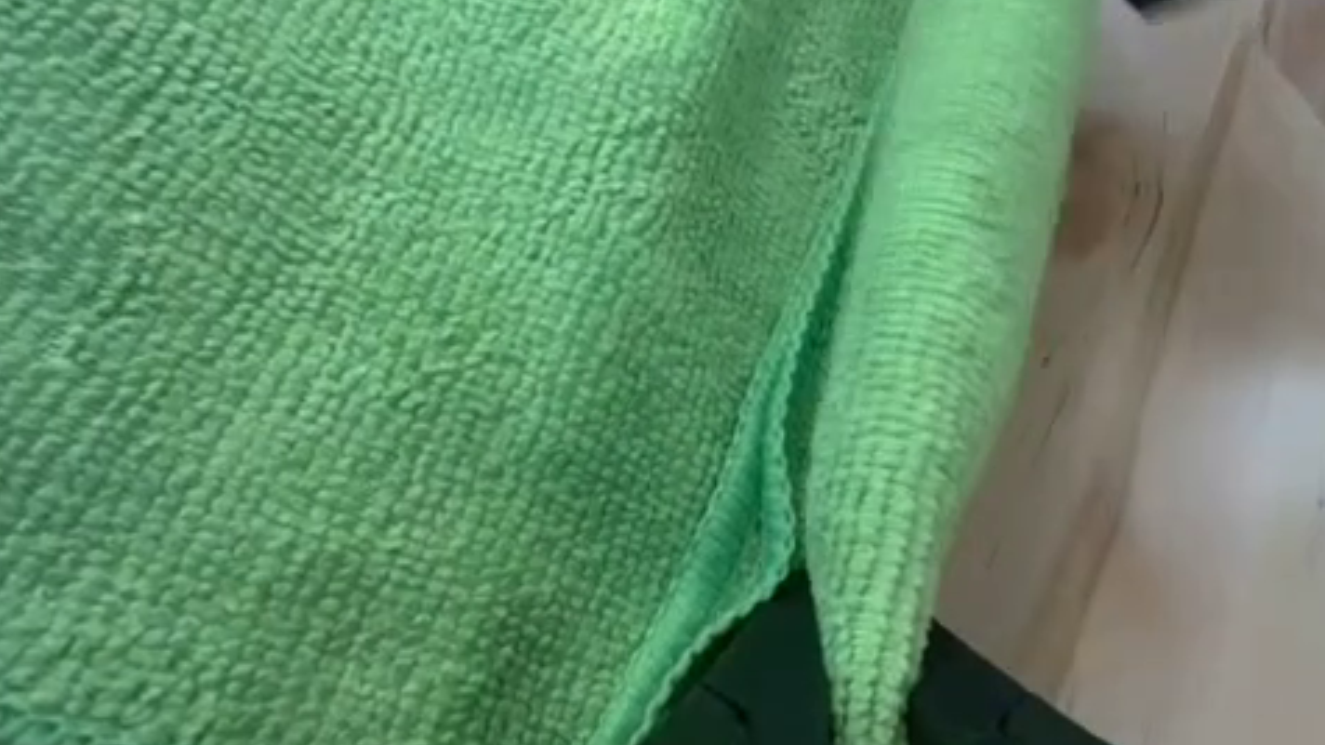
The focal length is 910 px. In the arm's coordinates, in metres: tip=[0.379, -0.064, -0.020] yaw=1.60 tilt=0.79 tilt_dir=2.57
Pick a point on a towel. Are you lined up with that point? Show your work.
Towel: at (880, 640)
Spot straight below the gripper: (824, 628)
Gap right in the image: about -0.013 m (measured parallel to the ground, though from here the point appears right of the landing spot)
Gap up in the image: about -0.005 m
Image right, in the arm's axes = (cos(yaw), sin(yaw)) = (cos(1.60), sin(1.60)) = (-0.029, 1.000)
Image up, in the arm's axes = (-sin(yaw), cos(yaw)) = (-1.000, -0.029)
Move = gap right * image right + gap up * image up = -0.013 * (-0.029, 1.000) + (-0.005) * (-1.000, -0.029) = (0.005, -0.013) m
Goal = tip + move = (0.379, -0.064) + (0.005, -0.013) = (0.384, -0.077) m
Distance to move = sqrt(0.005^2 + (-0.013)^2) = 0.014 m
Lined up (within 0.02 m)? 0.014 < 0.02, so yes
